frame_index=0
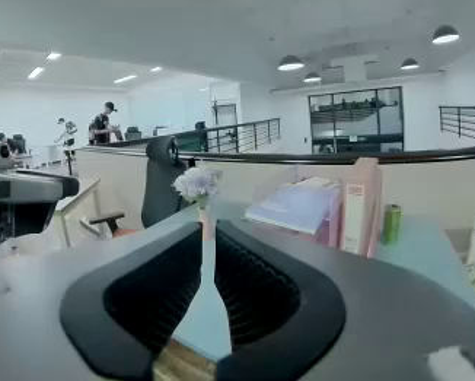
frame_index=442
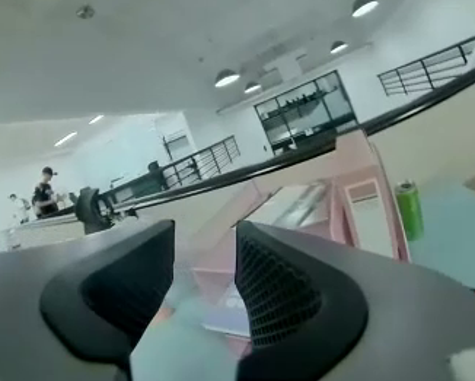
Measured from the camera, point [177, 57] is 4.05 metres away.
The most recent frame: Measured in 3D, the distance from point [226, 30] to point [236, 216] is 4.76 metres.
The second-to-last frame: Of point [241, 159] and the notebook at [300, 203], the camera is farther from point [241, 159].
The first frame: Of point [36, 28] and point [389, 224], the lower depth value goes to point [389, 224].
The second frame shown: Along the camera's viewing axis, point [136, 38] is 2.97 metres out.
